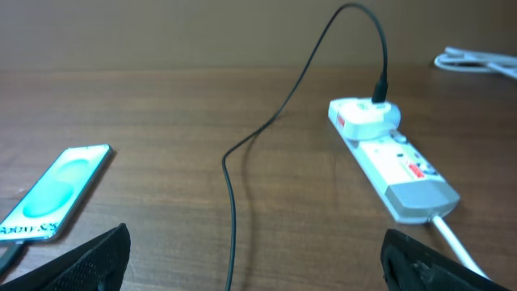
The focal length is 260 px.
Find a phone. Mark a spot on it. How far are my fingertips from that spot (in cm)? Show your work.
Where the fingertips would meet: pixel (255, 241), depth ≈ 9.5 cm
Phone: pixel (35, 222), depth ≈ 25.9 cm
Forward = object depth − fingertip depth = 25.9 − 9.5 = 16.4 cm
Right of the fingertips ≈ -22.0 cm
Down from the fingertips ≈ 4.3 cm
Distance = √(forward² + right² + down²) = √(16.4² + (-22.0)² + 4.3²) = 27.8 cm
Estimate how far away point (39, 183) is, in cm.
30.2
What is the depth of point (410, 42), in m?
0.51
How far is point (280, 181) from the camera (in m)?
0.30
